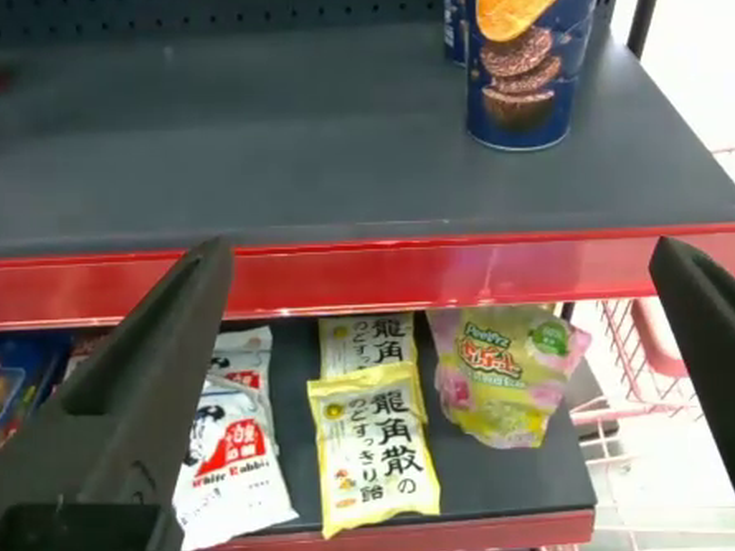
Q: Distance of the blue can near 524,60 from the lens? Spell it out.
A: Three hundred thirty-six millimetres.
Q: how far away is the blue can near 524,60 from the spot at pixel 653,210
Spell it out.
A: One hundred twenty-seven millimetres.
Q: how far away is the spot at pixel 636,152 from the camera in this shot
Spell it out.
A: Three hundred seventy-three millimetres.
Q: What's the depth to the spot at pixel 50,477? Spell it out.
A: Sixty-nine millimetres.
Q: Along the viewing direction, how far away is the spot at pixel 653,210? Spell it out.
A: Three hundred thirty-six millimetres.
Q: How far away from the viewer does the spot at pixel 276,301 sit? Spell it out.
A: Three hundred thirty-nine millimetres.
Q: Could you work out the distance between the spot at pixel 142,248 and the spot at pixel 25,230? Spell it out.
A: Seventy-one millimetres.
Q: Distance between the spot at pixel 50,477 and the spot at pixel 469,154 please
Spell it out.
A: Three hundred forty-nine millimetres.
